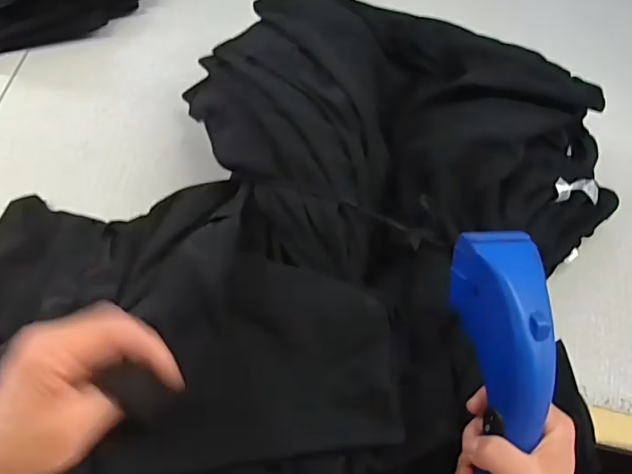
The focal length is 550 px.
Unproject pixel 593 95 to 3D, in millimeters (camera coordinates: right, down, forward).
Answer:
(301, -161, 519)

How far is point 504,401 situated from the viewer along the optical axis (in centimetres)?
32.2

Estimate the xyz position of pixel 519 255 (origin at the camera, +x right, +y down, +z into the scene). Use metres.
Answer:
(0.133, 0.006, 0.341)

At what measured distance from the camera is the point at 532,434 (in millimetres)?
317

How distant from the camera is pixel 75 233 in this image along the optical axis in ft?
1.854

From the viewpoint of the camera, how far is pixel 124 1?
0.784 m

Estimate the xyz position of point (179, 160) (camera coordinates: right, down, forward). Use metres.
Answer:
(-0.163, -0.097, 0.661)

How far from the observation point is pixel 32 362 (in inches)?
9.76

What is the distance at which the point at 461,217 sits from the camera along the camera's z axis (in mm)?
454

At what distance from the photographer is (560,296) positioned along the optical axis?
1.962ft

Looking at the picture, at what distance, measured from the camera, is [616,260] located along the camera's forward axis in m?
0.630

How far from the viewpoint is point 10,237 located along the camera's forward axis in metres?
0.567
